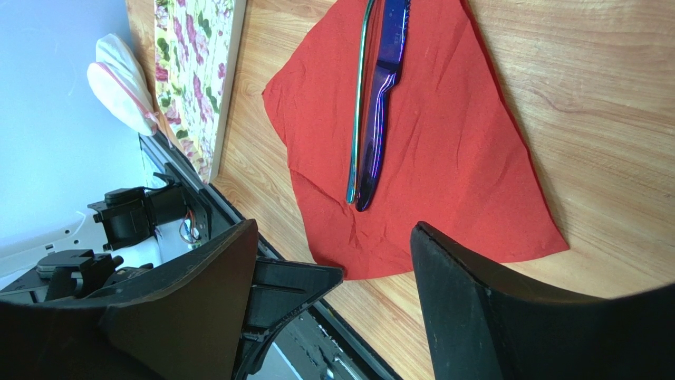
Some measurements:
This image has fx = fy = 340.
lens-to-point at (397, 283) distance:
27 centimeters
line length the point at (638, 327) to the point at (397, 283):
23 centimeters
estimated depth of the point at (648, 302):
4 centimeters
the point at (237, 38) distance from lens:
34 centimeters
the point at (638, 327) depth estimate:
4 centimeters
viewer distance to the point at (189, 221):
63 centimeters
the point at (649, 69) z distance from camera:
13 centimeters
camera-to-point at (332, 114) distance:
27 centimeters
